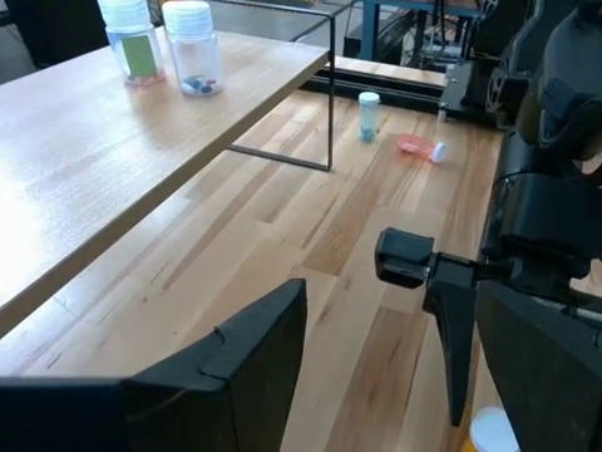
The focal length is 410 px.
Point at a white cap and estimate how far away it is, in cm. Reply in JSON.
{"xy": [197, 24], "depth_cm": 28.6}
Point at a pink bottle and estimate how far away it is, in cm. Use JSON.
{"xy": [414, 145], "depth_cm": 54.3}
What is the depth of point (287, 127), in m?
0.581
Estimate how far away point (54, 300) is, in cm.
33.5
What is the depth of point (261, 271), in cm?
37.2
